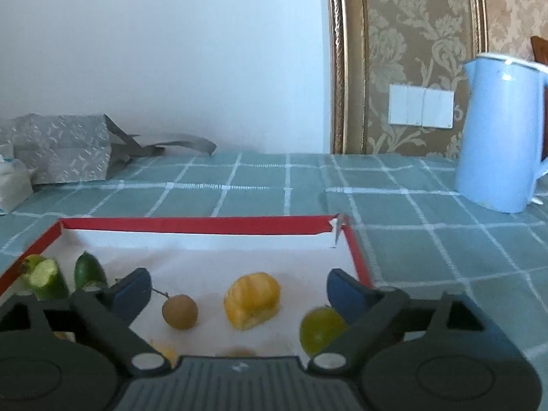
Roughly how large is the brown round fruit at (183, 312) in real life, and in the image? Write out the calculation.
True size ≈ 2.7 cm
Edge pixels: (161, 312), (198, 312)
Size in pixels = 198 − 161 = 37 px
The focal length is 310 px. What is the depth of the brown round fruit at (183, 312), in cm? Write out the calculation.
Distance from the camera = focal length × true size / size in pixels = 310 × 2.7 / 37 = 22.6 cm
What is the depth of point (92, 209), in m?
0.425
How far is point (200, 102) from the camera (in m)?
0.751
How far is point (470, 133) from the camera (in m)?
0.380
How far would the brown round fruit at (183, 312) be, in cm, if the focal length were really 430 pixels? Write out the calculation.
Distance from the camera = focal length × true size / size in pixels = 430 × 2.7 / 37 = 31.4 cm
